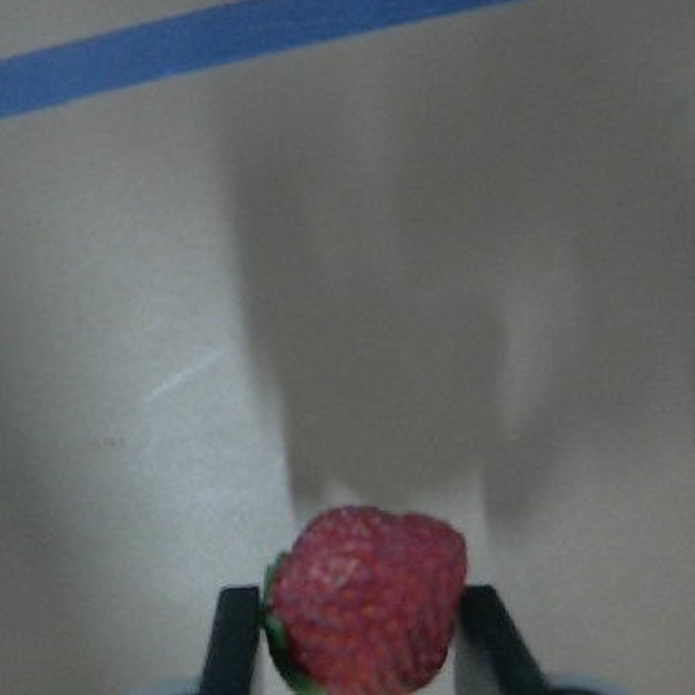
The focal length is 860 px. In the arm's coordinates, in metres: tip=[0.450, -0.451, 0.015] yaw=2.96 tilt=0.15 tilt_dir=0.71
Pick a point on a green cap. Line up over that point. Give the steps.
Green cap: at (294, 670)
Spot straight below the gripper: (357, 639)
Gap right in the image: about -0.010 m
Gap up in the image: about 0.004 m
Image right, in the arm's axes = (cos(yaw), sin(yaw)) = (cos(2.96), sin(2.96)) = (-0.984, 0.181)
Image up, in the arm's axes = (-sin(yaw), cos(yaw)) = (-0.181, -0.984)
Move = gap right * image right + gap up * image up = -0.010 * (-0.984, 0.181) + 0.004 * (-0.181, -0.984) = (0.009, -0.006) m
Goal = tip + move = (0.450, -0.451) + (0.009, -0.006) = (0.459, -0.457) m
Length of the move = sqrt(0.009^2 + (-0.006)^2) = 0.011 m
Lined up before moving (within 0.02 m)? 0.011 < 0.02, so yes
